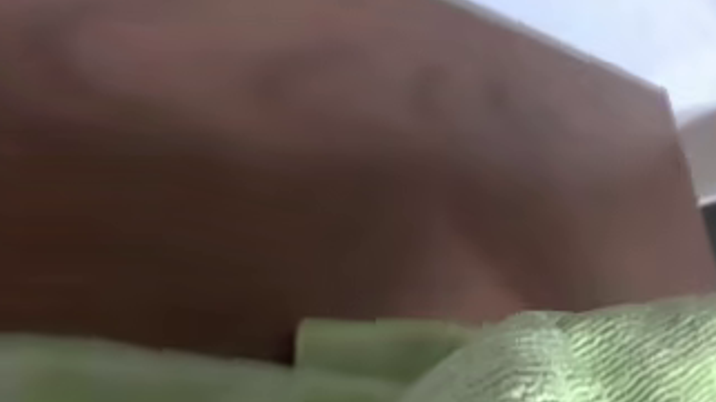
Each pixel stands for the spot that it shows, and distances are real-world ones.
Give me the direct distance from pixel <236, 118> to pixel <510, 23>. 34.3cm.
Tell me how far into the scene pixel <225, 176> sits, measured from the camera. 33.6cm.
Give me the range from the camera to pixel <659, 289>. 69.1cm.
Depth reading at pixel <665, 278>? 71.2cm.
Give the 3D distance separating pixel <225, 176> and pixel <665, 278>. 54.0cm.
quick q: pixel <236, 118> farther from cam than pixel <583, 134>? No.
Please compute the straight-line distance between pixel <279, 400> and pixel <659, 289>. 52.5cm.
